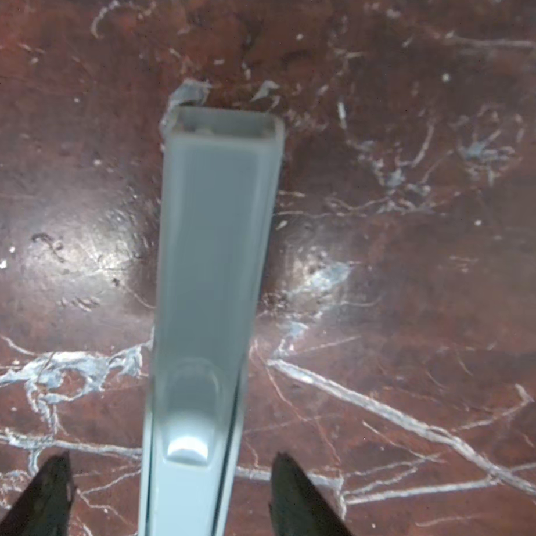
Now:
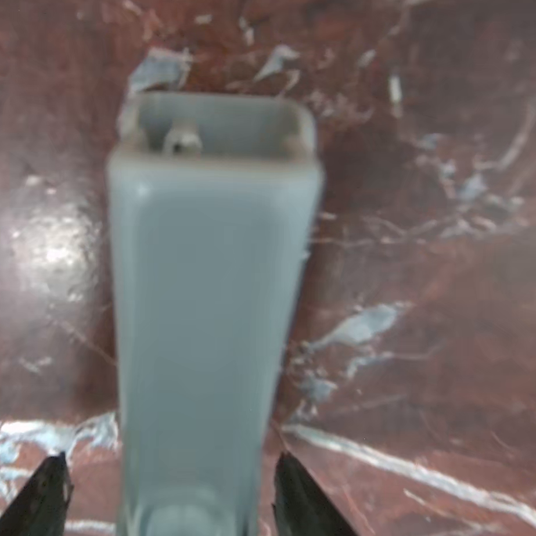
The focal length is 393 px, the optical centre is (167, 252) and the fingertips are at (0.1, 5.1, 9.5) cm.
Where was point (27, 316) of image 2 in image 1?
[83, 264]
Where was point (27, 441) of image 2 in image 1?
[70, 369]
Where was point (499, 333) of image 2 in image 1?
[423, 287]
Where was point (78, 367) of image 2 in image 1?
[117, 306]
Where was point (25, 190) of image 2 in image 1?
[92, 169]
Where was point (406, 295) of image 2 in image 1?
[356, 256]
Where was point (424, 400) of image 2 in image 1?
[373, 341]
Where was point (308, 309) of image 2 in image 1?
[286, 266]
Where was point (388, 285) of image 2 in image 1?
[342, 247]
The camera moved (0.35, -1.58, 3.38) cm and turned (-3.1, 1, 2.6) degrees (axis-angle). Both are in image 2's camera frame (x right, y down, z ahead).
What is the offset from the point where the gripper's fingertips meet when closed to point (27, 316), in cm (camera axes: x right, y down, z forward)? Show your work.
Match in image 1: (83, 264)
Lens distortion: small
Corrected for the turn = (83, 264) rotated by (3.1, -1, -2.6) degrees = (76, 247)
Disparity in y = 247 - 316 = -69 px
Pixels from centre = 247 - 252 = -5 px
Depth = (focal length * move down - pixels from centre * move ahead) / disparity = (393 * (-1.58) - (-5) * 3.38) / (-69) = (-620.94 - (-16.9)) / (-69) = -604.04 / (-69) = 8.8 cm
Right of the camera = (x - centre x) * depth / focal length = (27 - 167) * 8.8 / 393 = -3.1 cm
Down from the camera = (y - centre y) * depth / focal length = (316 - 252) * 8.8 / 393 = 1.4 cm
Offset = (right, down, depth) - fingertips = (-3.1, 1.4, 8.8) - (0.1, 5.1, 9.5) = (-3.2, -3.7, -0.7) cm
Between the fingers? no
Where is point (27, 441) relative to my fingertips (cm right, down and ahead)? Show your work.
Match in image 1: (70, 369)
Lens distortion: small
Corrected for the turn = (70, 369) rotated by (3.1, -1, -2.6) degrees = (69, 351)
Disparity in y = 351 - 441 = -90 px
Pixels from centre = 351 - 252 = 99 px
Depth = (focal length * move down - pixels from centre * move ahead) / disparity = (393 * (-1.58) - 99 * 3.38) / (-90) = (-620.94 - 334.62) / (-90) = -955.56 / (-90) = 10.6 cm
Right of the camera: about -3.8 cm
Down from the camera: about 4.8 cm
Offset = (right, down, depth) - fingertips = (-3.8, 4.8, 10.6) - (0.1, 5.1, 9.5) = (-3.9, -0.3, 1.1) cm
Between the fingers? maybe
